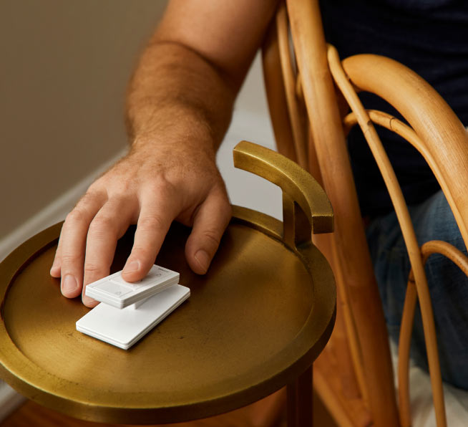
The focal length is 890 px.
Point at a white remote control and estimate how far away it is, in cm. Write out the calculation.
Location: (132, 306)
Edge pixels: (77, 329), (183, 286)
Span in pixels = √((183 - 77)² + (329 - 286)²) = 114 px
True span ≈ 7.3 cm
Depth = focal length × true span / span in pixels = 890 × 7.3 / 114 = 57.0 cm
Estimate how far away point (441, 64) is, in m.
0.816
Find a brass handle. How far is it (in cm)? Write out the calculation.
Location: (295, 192)
Edge pixels: (246, 141), (323, 232)
Span in pixels = √((323 - 246)² + (232 - 141)²) = 119 px
True span ≈ 8.4 cm
Depth = focal length × true span / span in pixels = 890 × 8.4 / 119 = 62.8 cm
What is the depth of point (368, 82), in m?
0.669
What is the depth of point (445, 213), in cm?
70.3
